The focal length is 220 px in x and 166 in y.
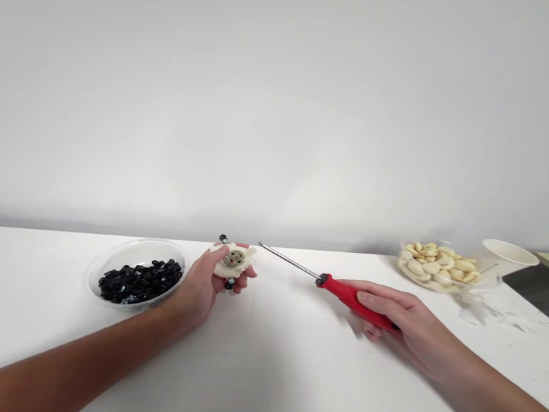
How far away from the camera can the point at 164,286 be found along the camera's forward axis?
0.317m

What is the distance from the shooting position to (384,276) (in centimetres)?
45.9

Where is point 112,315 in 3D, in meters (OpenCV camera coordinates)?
(-0.211, 0.191, 0.266)

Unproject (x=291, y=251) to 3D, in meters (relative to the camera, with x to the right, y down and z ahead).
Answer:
(0.030, 0.123, 0.475)

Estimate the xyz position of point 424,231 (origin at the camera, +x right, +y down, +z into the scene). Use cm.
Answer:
(35.8, 8.0, 62.4)

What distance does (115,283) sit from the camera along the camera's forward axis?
29.0 cm

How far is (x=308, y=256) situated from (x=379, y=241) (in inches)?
8.86

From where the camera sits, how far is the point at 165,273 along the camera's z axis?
322mm

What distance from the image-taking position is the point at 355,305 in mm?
301

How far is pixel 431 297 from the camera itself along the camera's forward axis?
0.441 metres

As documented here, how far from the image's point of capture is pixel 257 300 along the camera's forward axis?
355mm

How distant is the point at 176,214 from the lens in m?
0.463

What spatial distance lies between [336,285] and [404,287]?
0.701ft

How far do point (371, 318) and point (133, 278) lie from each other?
32.1 centimetres

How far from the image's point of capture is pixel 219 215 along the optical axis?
47.4 centimetres
